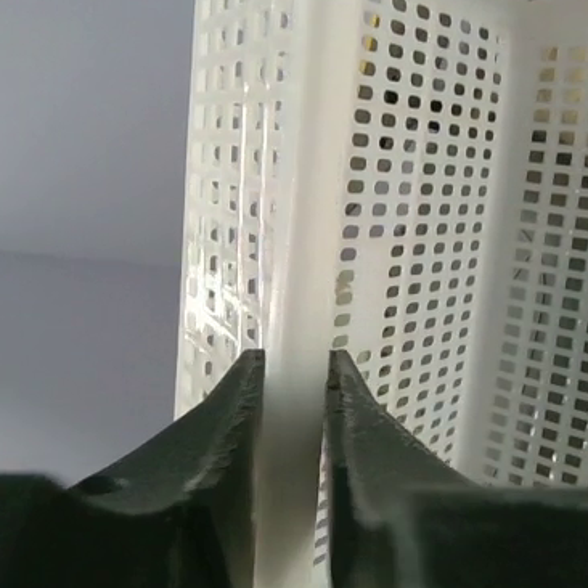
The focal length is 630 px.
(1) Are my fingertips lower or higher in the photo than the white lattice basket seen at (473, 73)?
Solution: The fingertips are lower in the photo.
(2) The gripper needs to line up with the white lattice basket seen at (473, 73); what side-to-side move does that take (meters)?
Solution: My estimate is 0.072 m to the right.
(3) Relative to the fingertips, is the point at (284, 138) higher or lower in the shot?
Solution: In the shot, the point at (284, 138) appears higher than the fingertips.
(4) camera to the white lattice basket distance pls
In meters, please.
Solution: It's roughly 0.284 m from the lens.
